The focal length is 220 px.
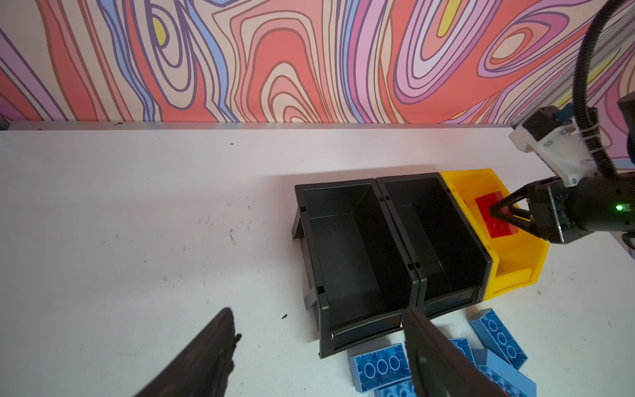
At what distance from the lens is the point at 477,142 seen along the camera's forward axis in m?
0.59

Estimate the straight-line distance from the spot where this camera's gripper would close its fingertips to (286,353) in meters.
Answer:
0.21

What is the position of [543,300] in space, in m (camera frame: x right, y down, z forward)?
(0.377, 0.167, 0.372)

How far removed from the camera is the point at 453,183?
377 millimetres

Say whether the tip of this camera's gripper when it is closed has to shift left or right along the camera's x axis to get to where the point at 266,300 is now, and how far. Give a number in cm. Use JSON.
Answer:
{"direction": "left", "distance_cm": 6.7}

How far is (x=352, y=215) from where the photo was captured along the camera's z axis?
14.66 inches

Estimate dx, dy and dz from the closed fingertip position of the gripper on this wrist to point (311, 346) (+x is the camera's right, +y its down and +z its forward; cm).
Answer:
(-0.9, 12.0, 17.3)

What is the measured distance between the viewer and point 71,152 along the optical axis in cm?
33.1

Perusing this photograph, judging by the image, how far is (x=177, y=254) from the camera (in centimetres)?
29.0

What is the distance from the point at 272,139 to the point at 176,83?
178 mm

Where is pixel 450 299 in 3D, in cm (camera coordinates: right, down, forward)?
(17.2, 12.9, 29.1)

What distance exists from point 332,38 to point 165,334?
46.7 centimetres

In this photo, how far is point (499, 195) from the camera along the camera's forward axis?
356 mm

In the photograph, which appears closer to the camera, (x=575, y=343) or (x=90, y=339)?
(x=90, y=339)

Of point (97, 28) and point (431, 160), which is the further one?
point (431, 160)

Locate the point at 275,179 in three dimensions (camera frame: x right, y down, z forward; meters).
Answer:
(-0.075, -0.025, 0.386)

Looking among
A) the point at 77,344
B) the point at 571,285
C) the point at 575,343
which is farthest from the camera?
the point at 571,285

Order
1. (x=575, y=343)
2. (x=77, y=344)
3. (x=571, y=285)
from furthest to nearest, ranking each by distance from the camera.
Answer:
(x=571, y=285) > (x=575, y=343) > (x=77, y=344)

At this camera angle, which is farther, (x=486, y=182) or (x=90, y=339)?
(x=486, y=182)

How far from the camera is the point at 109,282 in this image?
259 millimetres

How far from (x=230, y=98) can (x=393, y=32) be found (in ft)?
1.06

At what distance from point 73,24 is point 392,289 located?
532 millimetres

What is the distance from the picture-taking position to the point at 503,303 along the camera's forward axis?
354 mm

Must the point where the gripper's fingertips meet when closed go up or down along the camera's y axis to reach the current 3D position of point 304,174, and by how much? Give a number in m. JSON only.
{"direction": "up", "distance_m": 0.086}

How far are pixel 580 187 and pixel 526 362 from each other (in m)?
0.24

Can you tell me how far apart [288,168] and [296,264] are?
0.16 metres

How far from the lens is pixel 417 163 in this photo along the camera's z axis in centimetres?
48.9
